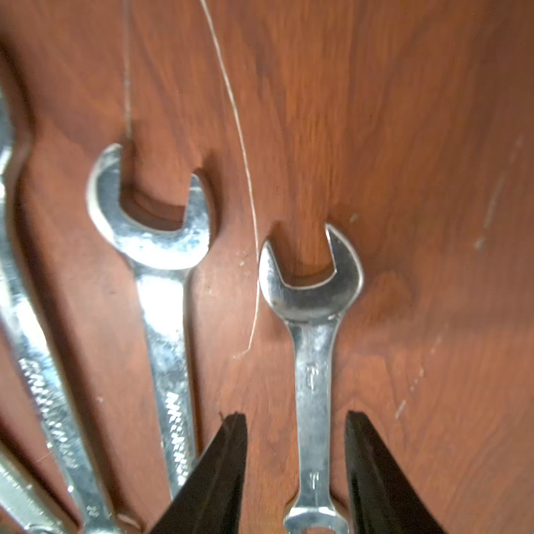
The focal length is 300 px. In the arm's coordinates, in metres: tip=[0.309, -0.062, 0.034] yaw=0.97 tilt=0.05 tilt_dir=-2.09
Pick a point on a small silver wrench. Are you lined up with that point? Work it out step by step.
Small silver wrench: at (162, 254)
Spot straight below the gripper: (306, 381)
Offset right in the picture ≈ -0.046 m
Offset up in the picture ≈ 0.049 m
Picture right, in the arm's axes = (cos(yaw), sin(yaw)) = (cos(0.97), sin(0.97)) = (0.565, 0.825)
Picture up, in the arm's axes = (-sin(yaw), cos(yaw)) = (-0.825, 0.565)
Move = offset right × picture right + offset up × picture up = -0.046 × (0.565, 0.825) + 0.049 × (-0.825, 0.565) = (-0.066, -0.010) m
New position = tip + move = (0.309, -0.062) + (-0.066, -0.010) = (0.243, -0.072) m
Length of the move = √((-0.066)² + (-0.010)²) = 0.067 m
Lined up (within 0.02 m)? 0.067 ≥ 0.02, so no
